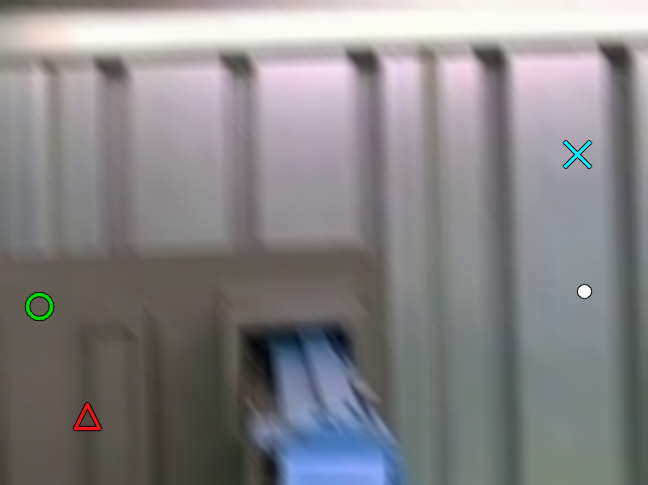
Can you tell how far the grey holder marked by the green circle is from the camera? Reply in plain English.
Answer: From the lens, the grey holder marked by the green circle is about 0.29 m away.
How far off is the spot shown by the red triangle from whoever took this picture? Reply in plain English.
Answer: The distance from the camera to the spot shown by the red triangle comes out to 0.29 m.
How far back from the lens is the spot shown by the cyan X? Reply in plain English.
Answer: From the lens, the spot shown by the cyan X is about 0.30 m away.
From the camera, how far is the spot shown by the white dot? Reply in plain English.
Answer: From the lens, the spot shown by the white dot is about 0.31 m away.
